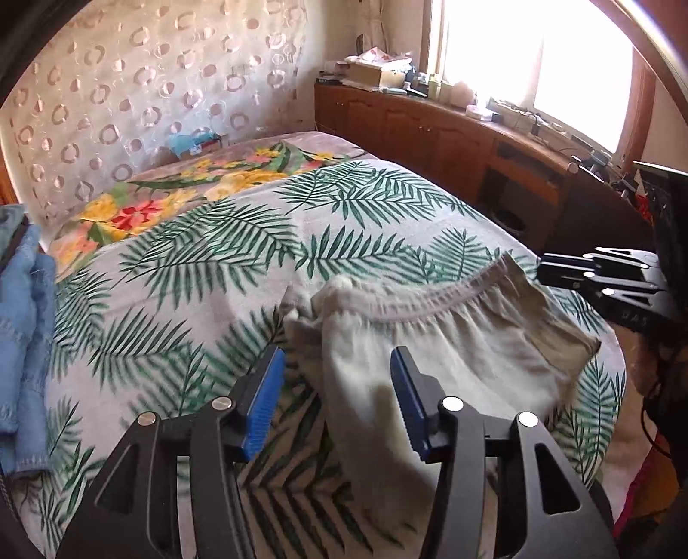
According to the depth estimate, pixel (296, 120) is 1731 millimetres from the camera.
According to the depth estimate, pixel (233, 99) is 1376 millimetres from the camera.
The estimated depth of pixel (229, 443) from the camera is 63 millimetres.
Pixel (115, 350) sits 154 millimetres from the camera.
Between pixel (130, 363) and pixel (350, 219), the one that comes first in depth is pixel (130, 363).
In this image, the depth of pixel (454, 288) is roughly 186 millimetres.
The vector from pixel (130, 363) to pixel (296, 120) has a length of 2095 millimetres.
